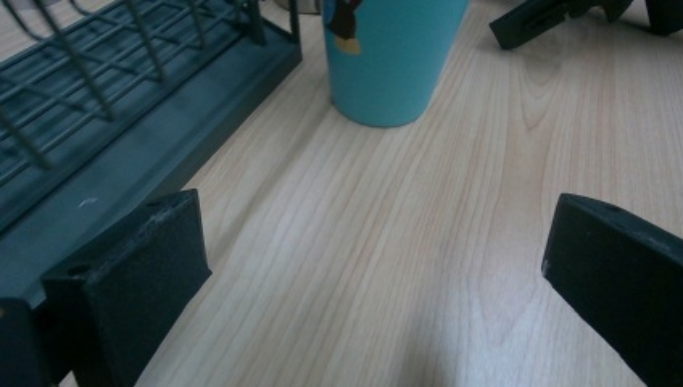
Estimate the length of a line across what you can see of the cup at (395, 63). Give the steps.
True span ~ 5.9 cm
Edge pixels: (327, 63), (443, 63)
Span in pixels = 443 - 327 = 116 px
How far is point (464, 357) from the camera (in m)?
0.128
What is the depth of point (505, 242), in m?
0.156
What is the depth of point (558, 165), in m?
0.184
